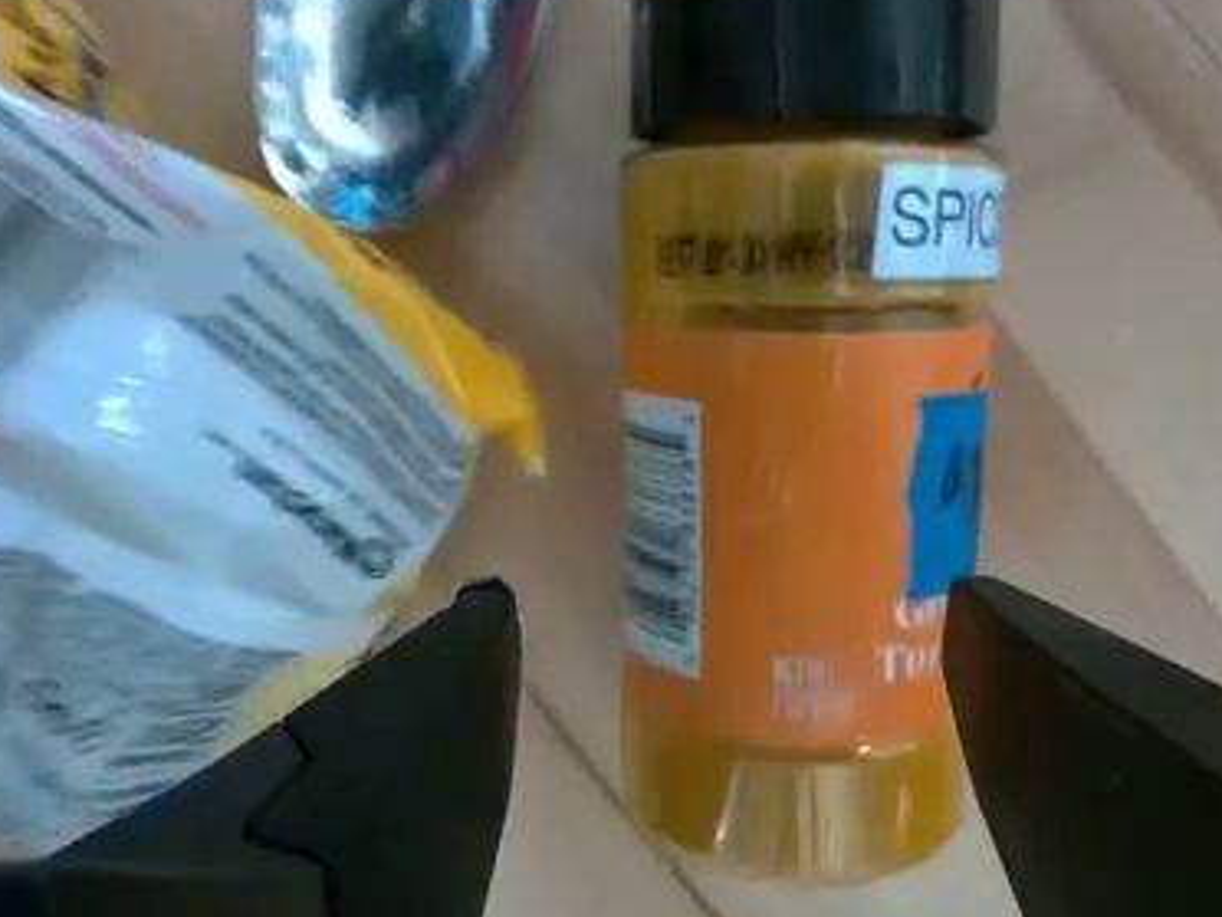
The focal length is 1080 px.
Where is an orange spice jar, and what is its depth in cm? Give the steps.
Pixel: (809, 396)
Edge pixels: (622, 394), (987, 394)
Size in the image = 987 - 622 = 365 px
Physical size ≈ 4.3 cm
Depth = focal length * physical size / size in the image = 1080 * 4.3 / 365 = 12.7 cm
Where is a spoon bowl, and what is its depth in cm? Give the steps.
Pixel: (399, 21)
Edge pixels: (254, 52), (530, 52)
Size in the image = 530 - 254 = 276 px
Physical size ≈ 3.6 cm
Depth = focal length * physical size / size in the image = 1080 * 3.6 / 276 = 14.1 cm
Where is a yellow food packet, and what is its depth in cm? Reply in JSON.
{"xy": [1, 465], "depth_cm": 12.1}
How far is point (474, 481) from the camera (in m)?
0.168
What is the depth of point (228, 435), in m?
0.128
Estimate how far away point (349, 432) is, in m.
0.131
